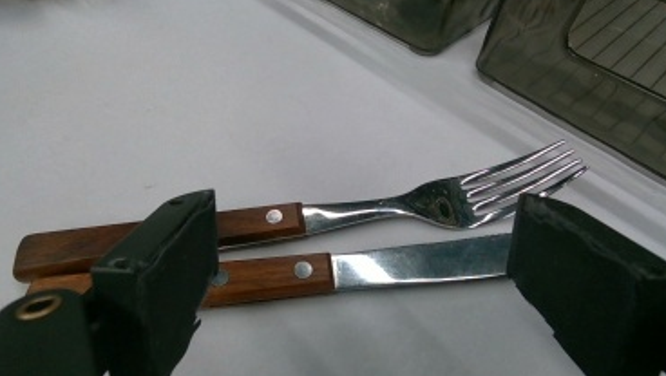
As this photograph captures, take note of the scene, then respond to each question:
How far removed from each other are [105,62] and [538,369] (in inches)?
9.46

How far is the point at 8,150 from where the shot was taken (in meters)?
0.170

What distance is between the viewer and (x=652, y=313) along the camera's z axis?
0.063 metres

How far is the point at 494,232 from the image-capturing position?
15.0 cm

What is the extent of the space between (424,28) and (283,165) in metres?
0.108

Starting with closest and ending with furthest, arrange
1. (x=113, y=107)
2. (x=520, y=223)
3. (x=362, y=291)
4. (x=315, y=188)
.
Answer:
1. (x=520, y=223)
2. (x=362, y=291)
3. (x=315, y=188)
4. (x=113, y=107)

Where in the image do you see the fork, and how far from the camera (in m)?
(375, 210), 0.150 m

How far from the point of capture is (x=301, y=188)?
16.0 cm

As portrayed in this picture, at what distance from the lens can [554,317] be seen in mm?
81

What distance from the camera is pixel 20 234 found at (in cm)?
14.5

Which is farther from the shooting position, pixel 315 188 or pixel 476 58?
pixel 476 58

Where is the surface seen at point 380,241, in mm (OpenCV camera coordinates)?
(18, 20, 146)

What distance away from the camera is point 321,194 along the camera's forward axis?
0.520ft

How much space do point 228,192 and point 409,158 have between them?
78 millimetres

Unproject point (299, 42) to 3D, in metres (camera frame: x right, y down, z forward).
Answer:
(-0.019, -0.083, 0.222)

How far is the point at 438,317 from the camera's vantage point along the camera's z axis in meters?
0.129

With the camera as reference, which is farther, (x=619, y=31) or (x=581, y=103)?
(x=619, y=31)

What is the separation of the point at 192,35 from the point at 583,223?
219 millimetres

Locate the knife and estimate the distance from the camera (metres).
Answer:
(375, 268), 0.135 metres
